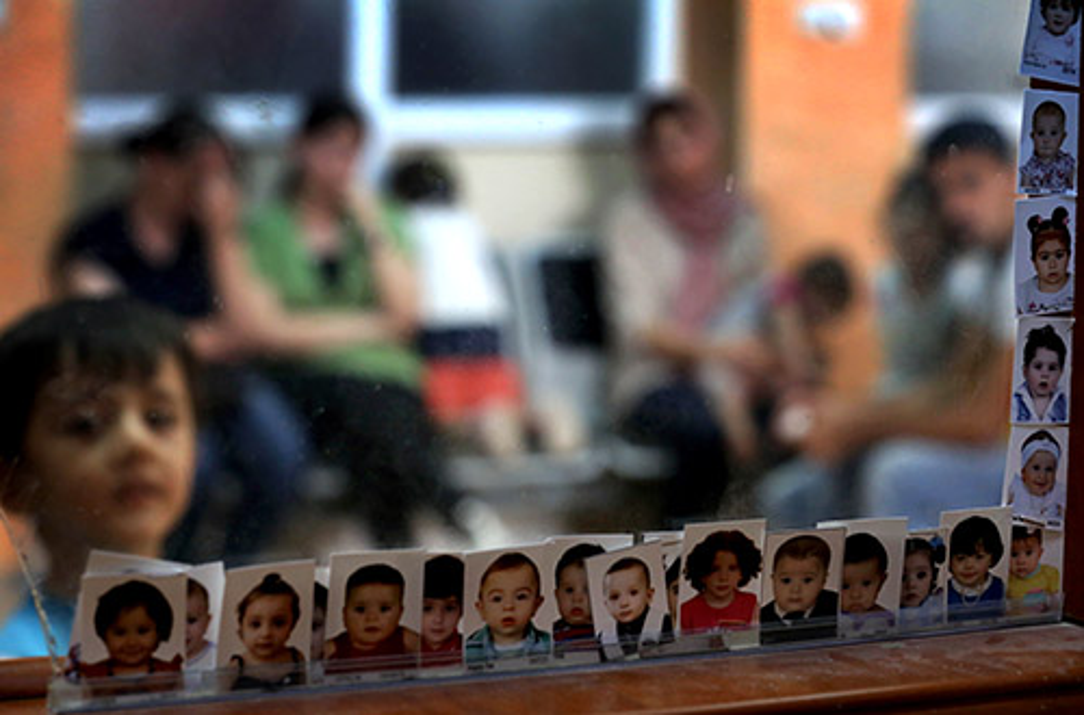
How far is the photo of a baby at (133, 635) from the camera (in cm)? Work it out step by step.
Endpoints: (126, 573), (126, 693)
Real span ≈ 5.1 cm
Span in the image = 693 - 573 = 120 px
Focal length ≈ 4480 px
Distance from the camera = focal length · real span / span in the image = 4480 · 5.1 / 120 = 190.4 cm
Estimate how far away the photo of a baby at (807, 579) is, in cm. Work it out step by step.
Endpoints: (803, 529), (796, 641)
Real span ≈ 5.1 cm
Span in the image = √((803 - 796)² + (641 - 529)²) = 112 px
Distance from the camera = focal length · real span / span in the image = 4480 · 5.1 / 112 = 204.0 cm
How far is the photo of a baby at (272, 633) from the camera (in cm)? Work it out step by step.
Endpoints: (270, 563), (270, 689)
Real span ≈ 5.5 cm
Span in the image = 689 - 563 = 126 px
Distance from the camera = focal length · real span / span in the image = 4480 · 5.5 / 126 = 195.6 cm
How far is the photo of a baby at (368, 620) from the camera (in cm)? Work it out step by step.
Endpoints: (374, 550), (373, 671)
Real span ≈ 5.3 cm
Span in the image = √((374 - 373)² + (671 - 550)²) = 121 px
Distance from the camera = focal length · real span / span in the image = 4480 · 5.3 / 121 = 196.2 cm
